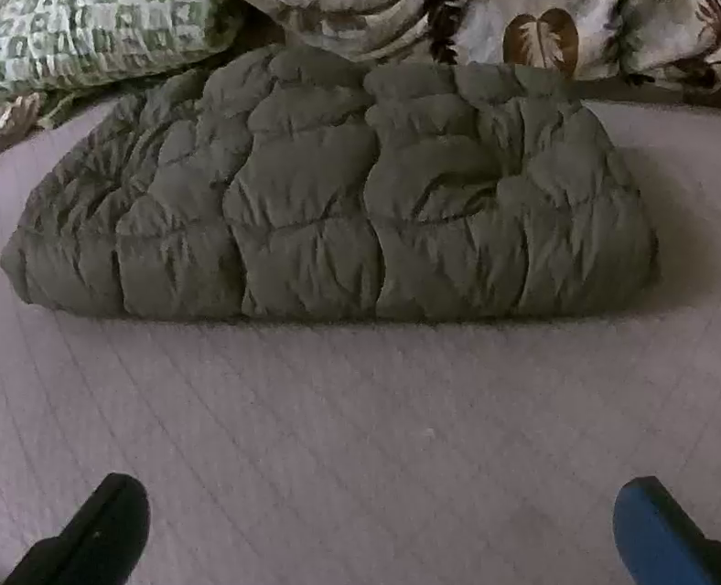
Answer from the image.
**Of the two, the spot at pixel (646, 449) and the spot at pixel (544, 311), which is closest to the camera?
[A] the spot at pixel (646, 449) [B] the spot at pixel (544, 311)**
A

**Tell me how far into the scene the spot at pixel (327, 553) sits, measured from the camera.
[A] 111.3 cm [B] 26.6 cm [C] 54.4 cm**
B

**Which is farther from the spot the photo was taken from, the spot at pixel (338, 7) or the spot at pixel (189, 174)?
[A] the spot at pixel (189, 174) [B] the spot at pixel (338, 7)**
B

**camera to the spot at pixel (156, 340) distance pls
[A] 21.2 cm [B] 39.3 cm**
B

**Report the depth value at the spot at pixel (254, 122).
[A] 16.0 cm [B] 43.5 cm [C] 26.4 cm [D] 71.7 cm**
B

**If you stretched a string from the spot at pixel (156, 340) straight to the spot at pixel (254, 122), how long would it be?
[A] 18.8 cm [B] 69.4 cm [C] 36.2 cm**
A

